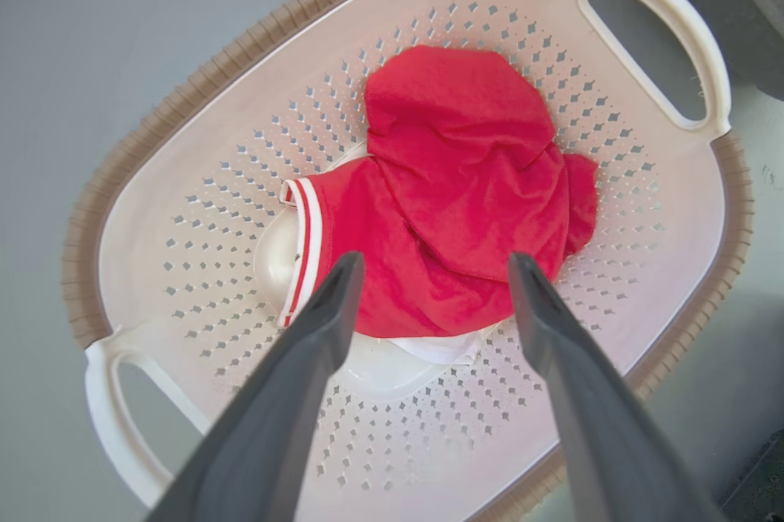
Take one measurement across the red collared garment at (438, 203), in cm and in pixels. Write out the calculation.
True size ≈ 18.2 cm
Endpoints: (437, 46), (440, 337)
Size in pixels = √((440 - 437)² + (337 - 46)²) = 291 px
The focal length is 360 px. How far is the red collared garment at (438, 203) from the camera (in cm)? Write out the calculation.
Depth = focal length × true size / size in pixels = 360 × 18.2 / 291 = 22.5 cm
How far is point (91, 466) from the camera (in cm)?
25.3
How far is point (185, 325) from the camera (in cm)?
18.9
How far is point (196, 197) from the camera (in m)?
0.193
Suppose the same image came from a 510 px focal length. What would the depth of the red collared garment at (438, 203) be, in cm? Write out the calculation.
Depth = focal length × true size / size in pixels = 510 × 18.2 / 291 = 31.9 cm
